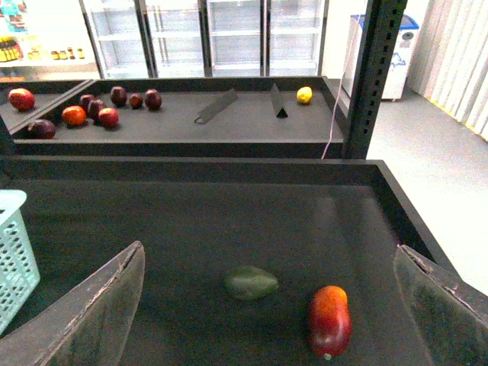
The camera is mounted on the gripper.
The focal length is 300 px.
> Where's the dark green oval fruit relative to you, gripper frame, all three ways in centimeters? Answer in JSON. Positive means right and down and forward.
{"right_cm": -0.2, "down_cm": 33.7, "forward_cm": 29.6}
